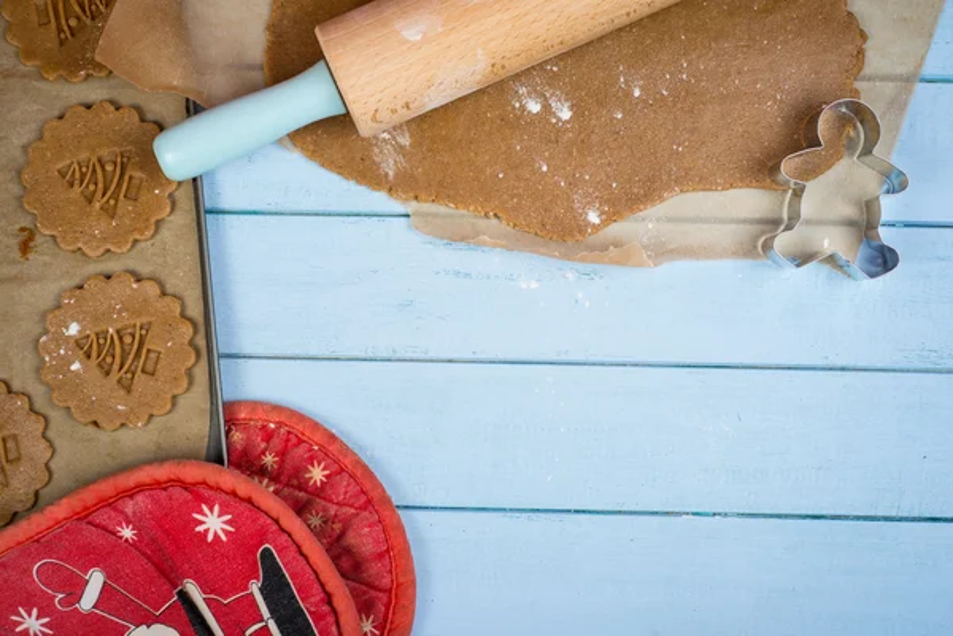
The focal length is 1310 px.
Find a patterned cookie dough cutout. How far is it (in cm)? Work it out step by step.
Pixel: (116, 352)
Edge pixels: (57, 404), (177, 299)
Size in the image = sqrt((177 - 57)**2 + (404 - 299)**2) = 159 px
Physical size ~ 7.4 cm
Depth = focal length * physical size / size in the image = 1310 * 7.4 / 159 = 61.0 cm
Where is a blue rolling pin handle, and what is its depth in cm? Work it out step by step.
Pixel: (246, 124)
Edge pixels: (159, 162), (335, 86)
Size in the image = sqrt((335 - 159)**2 + (162 - 86)**2) = 192 px
Physical size ~ 8.5 cm
Depth = focal length * physical size / size in the image = 1310 * 8.5 / 192 = 58.0 cm
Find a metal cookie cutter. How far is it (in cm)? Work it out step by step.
Pixel: (864, 155)
Edge pixels: (834, 263), (858, 100)
Size in the image = sqrt((858 - 834)**2 + (263 - 100)**2) = 165 px
Physical size ~ 7.8 cm
Depth = focal length * physical size / size in the image = 1310 * 7.8 / 165 = 61.9 cm
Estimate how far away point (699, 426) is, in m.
0.65
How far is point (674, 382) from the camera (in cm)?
64.9
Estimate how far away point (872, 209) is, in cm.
63.2
